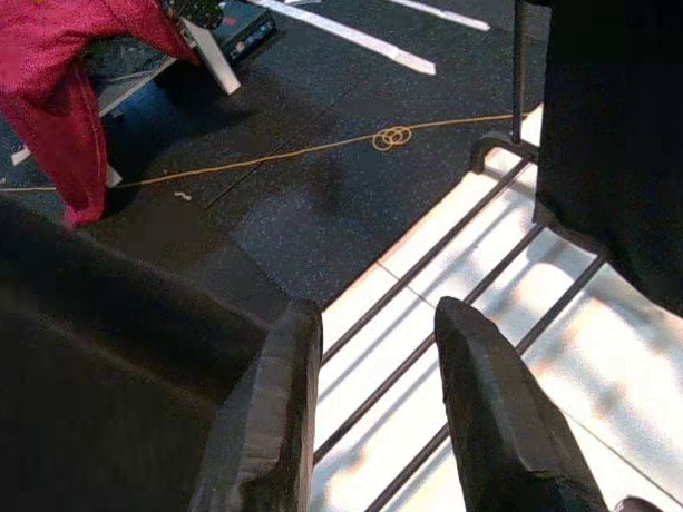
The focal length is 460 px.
Operator: Estimate depth: the spot at pixel (267, 137). Report lengths in mm.
Robot: 1171
Operator: How much farther from the viewer is the spot at pixel (76, 145) than the spot at pixel (681, 422), in mm?
Robot: 328
Operator: Of the spot at pixel (338, 59) and the spot at pixel (311, 215), which is a longer way from the camera?
Robot: spot at pixel (338, 59)
Operator: depth from camera for the spot at pixel (596, 440)
Report lengths in mm.
Robot: 672
Operator: How far does the spot at pixel (646, 430) lie from the point of view of this shot, in mm?
Robot: 662
Operator: Compute the norm of the vector from the spot at pixel (681, 422) to the spot at pixel (338, 59). Report lengths in mm.
Robot: 1121
Operator: What is the direct line distance between the spot at pixel (311, 215) and the spot at pixel (76, 145), in mm?
Robot: 530
Operator: How far does the spot at pixel (267, 137) sit from the spot at pixel (596, 440), in mm?
Robot: 955
